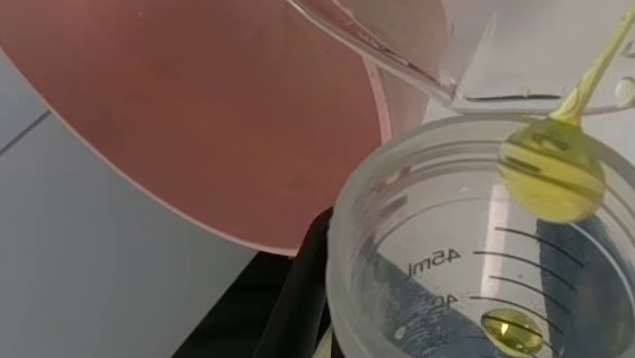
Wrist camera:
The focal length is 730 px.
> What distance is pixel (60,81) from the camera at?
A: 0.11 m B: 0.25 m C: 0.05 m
B
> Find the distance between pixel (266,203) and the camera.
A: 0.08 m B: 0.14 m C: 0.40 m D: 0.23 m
D
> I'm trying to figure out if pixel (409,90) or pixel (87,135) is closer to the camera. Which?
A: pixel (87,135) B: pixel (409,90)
B
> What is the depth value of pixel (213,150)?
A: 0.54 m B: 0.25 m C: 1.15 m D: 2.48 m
B
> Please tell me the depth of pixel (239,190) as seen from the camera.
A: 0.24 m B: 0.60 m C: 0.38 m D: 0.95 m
A
